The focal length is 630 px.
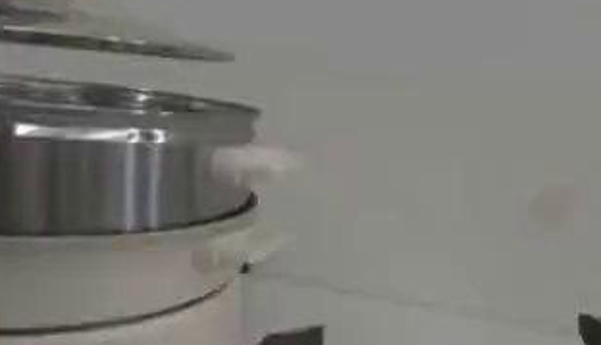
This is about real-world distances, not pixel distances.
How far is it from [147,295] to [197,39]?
44.7 centimetres

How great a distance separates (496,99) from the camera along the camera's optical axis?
682 millimetres

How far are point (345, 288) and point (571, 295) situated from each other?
272 millimetres

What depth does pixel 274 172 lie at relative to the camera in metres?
0.456

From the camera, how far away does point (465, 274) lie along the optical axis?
723mm

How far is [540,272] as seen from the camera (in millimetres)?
688

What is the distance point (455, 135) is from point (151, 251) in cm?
40.0

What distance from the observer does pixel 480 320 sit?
70.5cm

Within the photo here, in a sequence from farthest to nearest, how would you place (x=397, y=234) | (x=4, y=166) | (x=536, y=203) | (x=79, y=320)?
(x=397, y=234) > (x=536, y=203) > (x=79, y=320) > (x=4, y=166)

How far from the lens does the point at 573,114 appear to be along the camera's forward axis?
25.64 inches

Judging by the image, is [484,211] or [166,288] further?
[484,211]

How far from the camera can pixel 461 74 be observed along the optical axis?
0.693 m

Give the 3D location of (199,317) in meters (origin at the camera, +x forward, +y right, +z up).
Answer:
(0.469, -0.069, -0.103)

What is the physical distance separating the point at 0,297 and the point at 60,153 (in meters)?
0.091

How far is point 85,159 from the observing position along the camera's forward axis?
39.3 cm

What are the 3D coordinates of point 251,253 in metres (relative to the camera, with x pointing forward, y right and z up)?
(0.456, -0.032, -0.057)

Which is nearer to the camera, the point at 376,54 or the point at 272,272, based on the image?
the point at 376,54

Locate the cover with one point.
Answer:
(16,22)
